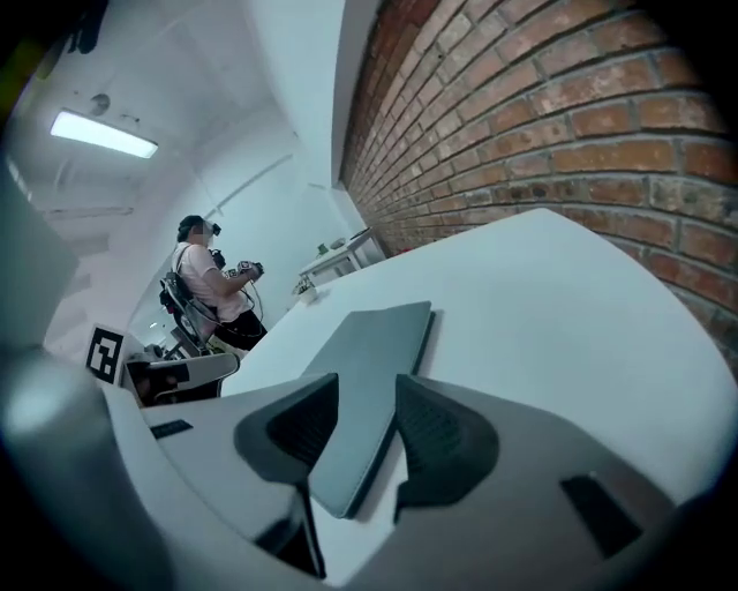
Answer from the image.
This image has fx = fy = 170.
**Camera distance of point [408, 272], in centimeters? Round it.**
35 cm, roughly.

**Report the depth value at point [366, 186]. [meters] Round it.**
It's roughly 1.29 m from the lens.

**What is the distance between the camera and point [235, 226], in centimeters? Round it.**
The camera is 195 cm from point [235, 226].

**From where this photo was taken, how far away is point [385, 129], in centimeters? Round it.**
Roughly 60 cm from the viewpoint.

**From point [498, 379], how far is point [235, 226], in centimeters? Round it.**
The distance is about 282 cm.

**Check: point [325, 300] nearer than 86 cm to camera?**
Yep.

